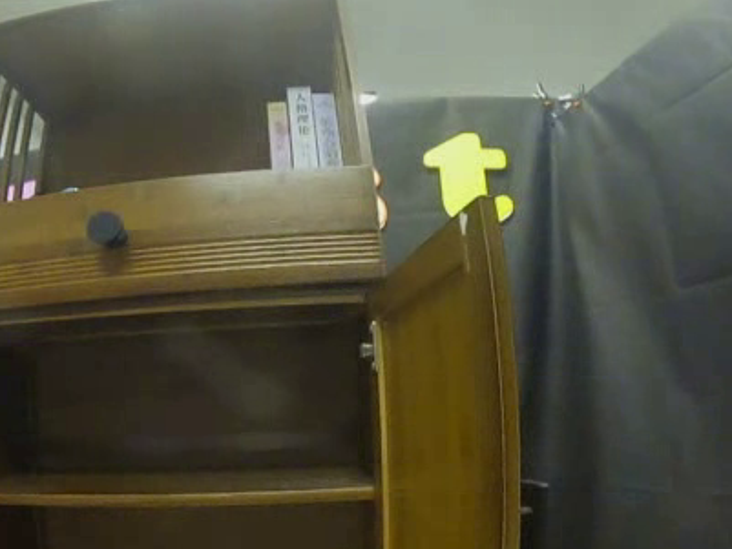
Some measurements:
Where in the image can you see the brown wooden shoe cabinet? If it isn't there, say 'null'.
(150, 252)
